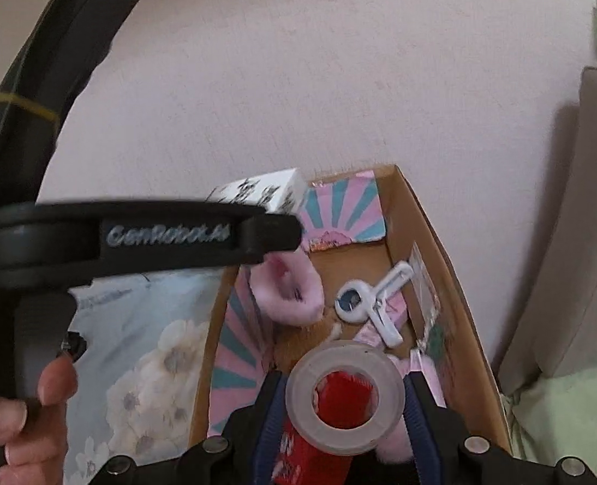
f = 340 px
How much deeper does the spot at pixel (71, 412) sit in the image than the spot at pixel (495, 102)? In cm, please. Just the number.
7.1
Quick check: how far is the spot at pixel (148, 337) from the pale blue floral tablecloth at (153, 360)? In cm, please. Just the number.
4.2
distance the spot at pixel (417, 111) and the spot at pixel (491, 136)
In cm, please. Just the number.
8.2
depth check: the pale blue floral tablecloth at (153, 360) vs the spot at pixel (487, 325), which is farther
spot at pixel (487, 325)
